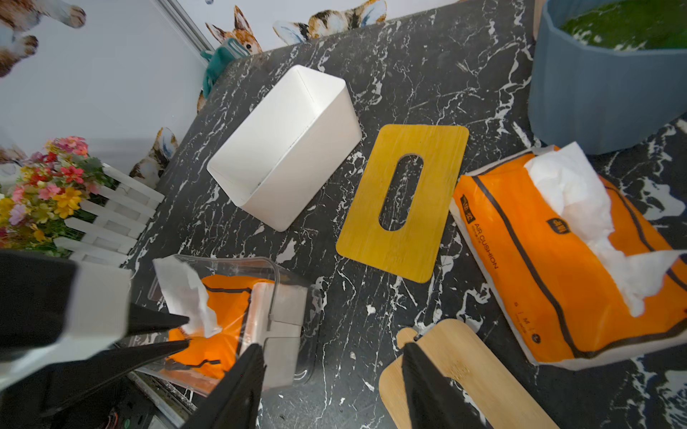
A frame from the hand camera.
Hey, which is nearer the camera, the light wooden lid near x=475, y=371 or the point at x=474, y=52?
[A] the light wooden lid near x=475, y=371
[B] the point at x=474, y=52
A
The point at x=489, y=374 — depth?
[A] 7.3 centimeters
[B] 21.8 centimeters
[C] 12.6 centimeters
B
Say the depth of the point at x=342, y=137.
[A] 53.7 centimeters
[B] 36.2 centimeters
B
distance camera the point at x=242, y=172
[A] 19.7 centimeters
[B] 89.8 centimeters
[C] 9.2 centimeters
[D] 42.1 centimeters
D
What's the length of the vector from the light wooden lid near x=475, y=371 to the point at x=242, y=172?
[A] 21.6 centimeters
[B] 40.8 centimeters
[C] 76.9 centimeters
B
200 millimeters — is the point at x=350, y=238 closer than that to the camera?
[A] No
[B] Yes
A
